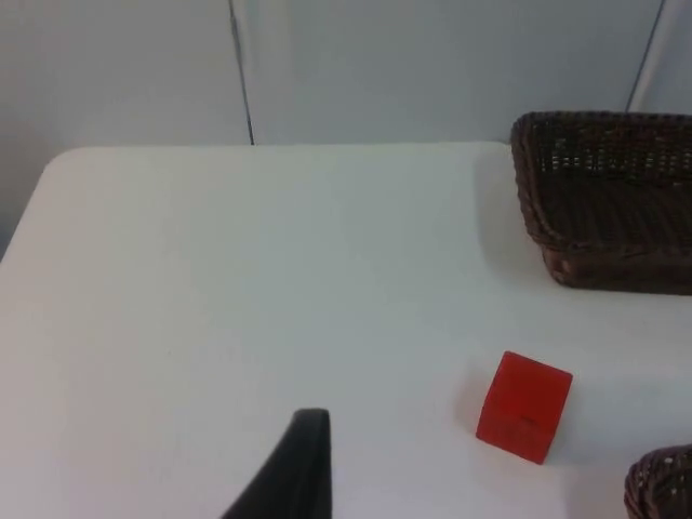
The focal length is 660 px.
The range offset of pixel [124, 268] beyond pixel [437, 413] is 10.5 cm.
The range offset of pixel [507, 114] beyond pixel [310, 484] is 61.1 cm.
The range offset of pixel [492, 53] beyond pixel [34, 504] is 20.0 cm.
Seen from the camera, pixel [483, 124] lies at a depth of 71.1 cm.
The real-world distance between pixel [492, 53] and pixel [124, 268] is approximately 40.5 cm.
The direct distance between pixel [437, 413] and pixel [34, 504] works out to 28.6 cm.
